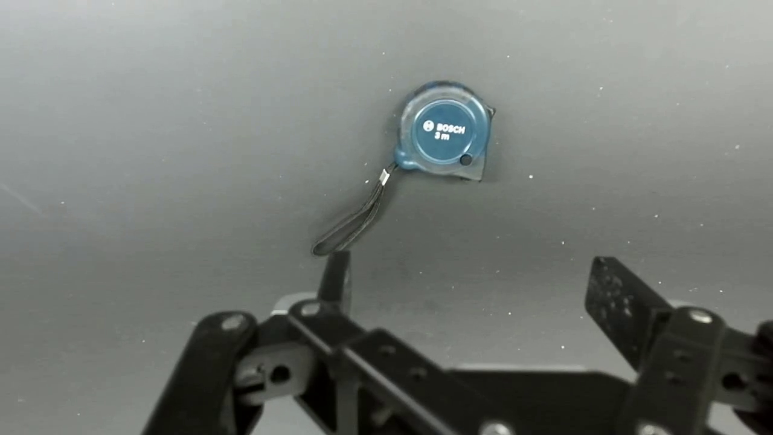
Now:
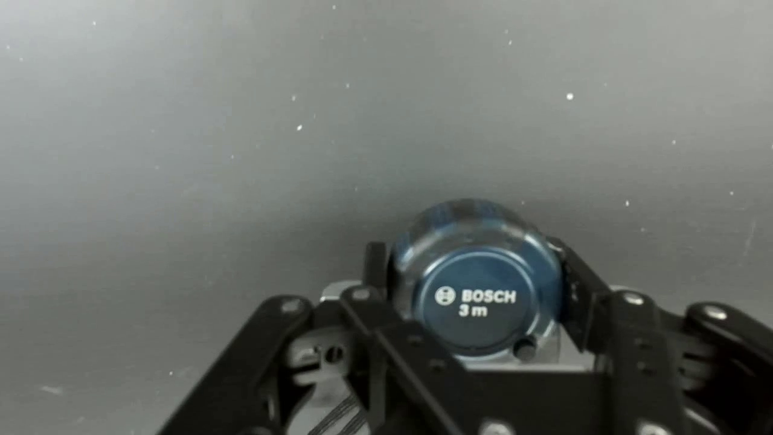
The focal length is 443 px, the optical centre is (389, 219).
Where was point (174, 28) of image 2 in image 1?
[303, 119]
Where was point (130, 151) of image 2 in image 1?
[267, 185]
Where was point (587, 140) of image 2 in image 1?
[540, 201]
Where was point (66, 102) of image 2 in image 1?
[234, 155]
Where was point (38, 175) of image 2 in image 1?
[212, 194]
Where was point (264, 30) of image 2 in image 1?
[354, 124]
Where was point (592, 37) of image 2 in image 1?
[547, 142]
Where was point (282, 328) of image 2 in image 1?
on the gripper
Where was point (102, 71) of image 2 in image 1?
[258, 139]
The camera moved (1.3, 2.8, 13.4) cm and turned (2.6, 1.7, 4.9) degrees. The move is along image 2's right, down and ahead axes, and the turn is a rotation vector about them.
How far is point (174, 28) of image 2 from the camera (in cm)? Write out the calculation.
Match in image 1: (303, 119)
Lens distortion: small
With the camera's turn undone = (303, 119) rotated by (-2.6, -1.7, -4.9) degrees = (283, 148)
Shift in y = 148 - 28 = 120 px
Pixels from centre = 148 - 219 = -71 px
Depth = (focal length · move down - pixels from centre · move ahead) / shift = (443 · 2.8 - (-71) · 13.4) / 120 = (1240.4 - (-951.4)) / 120 = 2191.8 / 120 = 18.3 cm
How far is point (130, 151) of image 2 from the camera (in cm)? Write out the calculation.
Match in image 1: (267, 185)
Lens distortion: small
With the camera's turn undone = (267, 185) rotated by (-2.6, -1.7, -4.9) degrees = (251, 216)
Shift in x = 251 - 130 = 121 px
Pixels from centre = 251 - 389 = -138 px
Depth = (focal length · move right - pixels from centre · move ahead) / shift = (443 · 1.3 - (-138) · 13.4) / 121 = (575.9 - (-1849.2)) / 121 = 2425.1 / 121 = 20.0 cm
